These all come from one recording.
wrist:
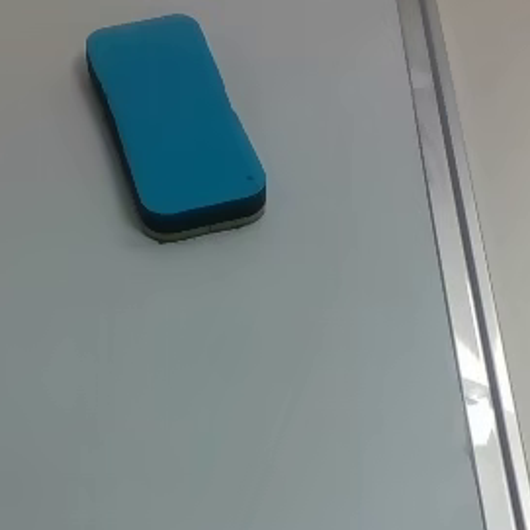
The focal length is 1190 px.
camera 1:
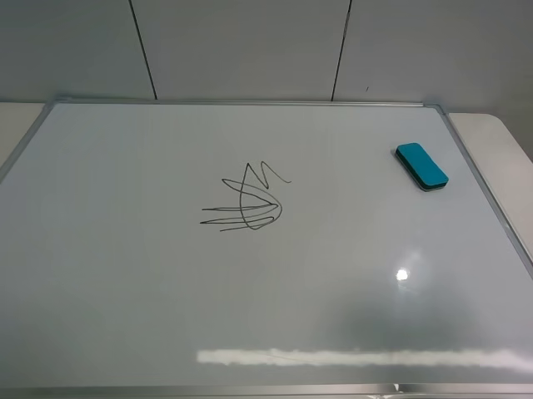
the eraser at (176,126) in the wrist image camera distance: 49.2 cm
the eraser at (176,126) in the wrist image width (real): 5.2 cm
